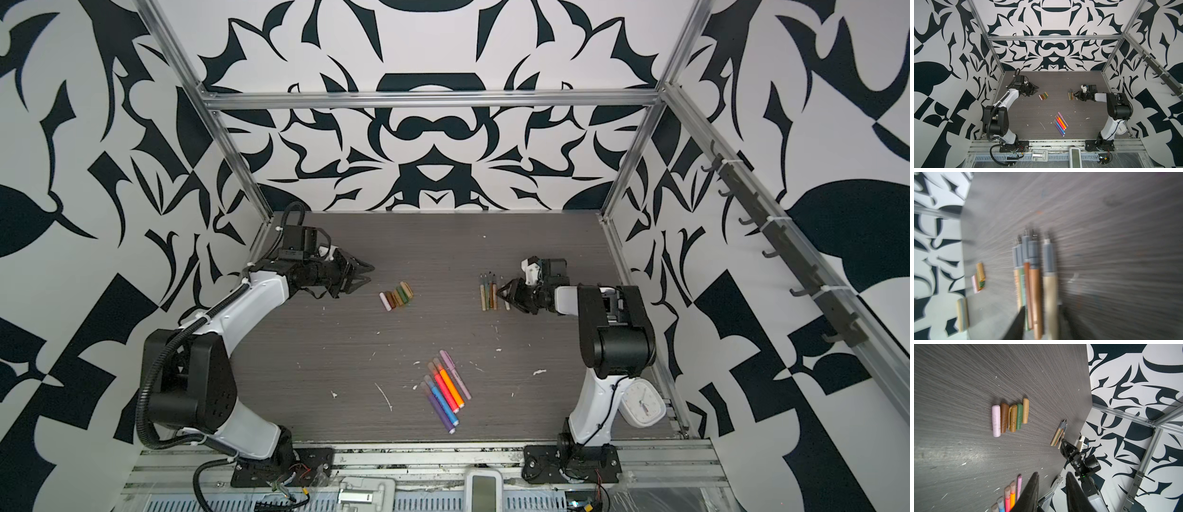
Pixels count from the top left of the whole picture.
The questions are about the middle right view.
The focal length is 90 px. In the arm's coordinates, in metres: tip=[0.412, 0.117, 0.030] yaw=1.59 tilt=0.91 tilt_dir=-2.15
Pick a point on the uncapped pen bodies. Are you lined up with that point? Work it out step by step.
Uncapped pen bodies: pixel (1031, 281)
Where the gripper would land, going straight down: (1043, 309)
Gap right in the image ≈ -0.017 m
Gap up in the image ≈ 0.023 m
Image right, in the arm's axes = (cos(yaw), sin(yaw)) = (cos(1.59), sin(1.59)) = (-0.019, 1.000)
Image up, in the arm's axes = (-sin(yaw), cos(yaw)) = (-1.000, -0.019)
Move = gap right · image right + gap up · image up = -0.017 · (-0.019, 1.000) + 0.023 · (-1.000, -0.019) = (-0.023, -0.017) m
Target = tip + move = (0.412, 0.117) + (-0.023, -0.017) = (0.389, 0.100) m
Distance to move = √((-0.023)² + (-0.017)²) = 0.029 m
Lined up (within 0.02 m)? 0.029 ≥ 0.02, so no
